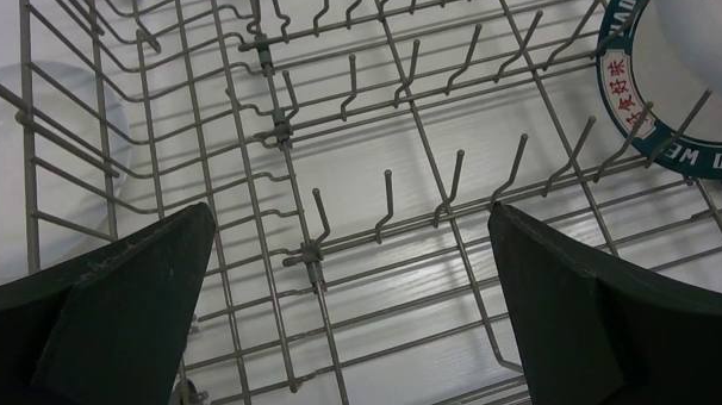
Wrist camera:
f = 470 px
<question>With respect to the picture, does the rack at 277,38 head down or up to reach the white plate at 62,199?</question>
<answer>down</answer>
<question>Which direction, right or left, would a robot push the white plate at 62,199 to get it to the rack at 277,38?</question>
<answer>right</answer>
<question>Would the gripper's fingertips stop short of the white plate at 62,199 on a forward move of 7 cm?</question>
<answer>yes</answer>
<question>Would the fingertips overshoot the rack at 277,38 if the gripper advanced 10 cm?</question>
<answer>no</answer>
